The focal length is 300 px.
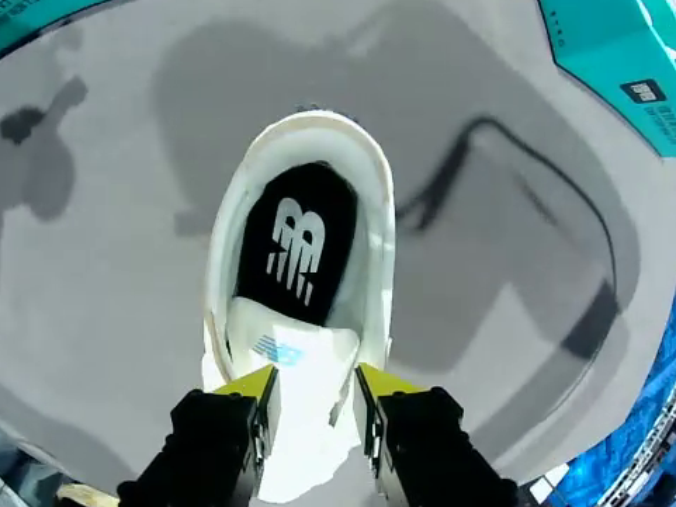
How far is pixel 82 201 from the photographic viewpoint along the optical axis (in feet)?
0.567

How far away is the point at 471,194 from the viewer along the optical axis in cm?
21.7

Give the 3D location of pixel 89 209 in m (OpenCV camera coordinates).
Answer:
(-0.197, -0.036, 0.175)

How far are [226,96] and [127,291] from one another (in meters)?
0.168

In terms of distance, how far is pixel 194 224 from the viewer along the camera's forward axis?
0.192 m

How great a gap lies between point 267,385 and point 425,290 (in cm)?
16.4

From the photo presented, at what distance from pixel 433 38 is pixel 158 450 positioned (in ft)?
1.535

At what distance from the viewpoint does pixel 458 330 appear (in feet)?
0.780

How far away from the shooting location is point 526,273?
23.9 centimetres

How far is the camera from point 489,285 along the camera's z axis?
0.235m

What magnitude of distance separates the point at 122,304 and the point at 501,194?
0.324m

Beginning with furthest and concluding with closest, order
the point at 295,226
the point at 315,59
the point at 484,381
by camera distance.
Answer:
the point at 484,381
the point at 315,59
the point at 295,226

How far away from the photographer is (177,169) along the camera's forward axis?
183mm

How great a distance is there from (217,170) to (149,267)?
9.0 cm

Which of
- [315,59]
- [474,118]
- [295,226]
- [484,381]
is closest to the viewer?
[295,226]

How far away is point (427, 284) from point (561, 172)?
18.6cm

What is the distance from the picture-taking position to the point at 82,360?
0.193m

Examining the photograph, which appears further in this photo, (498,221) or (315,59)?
(498,221)

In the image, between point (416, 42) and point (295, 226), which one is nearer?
point (295, 226)

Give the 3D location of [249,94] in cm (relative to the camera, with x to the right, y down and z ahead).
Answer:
(-6.0, -11.2, 18.1)

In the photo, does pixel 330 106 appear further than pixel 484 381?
No

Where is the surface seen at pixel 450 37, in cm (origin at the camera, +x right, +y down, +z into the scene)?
(9.8, -18.2, 19.0)

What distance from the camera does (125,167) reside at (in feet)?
0.577
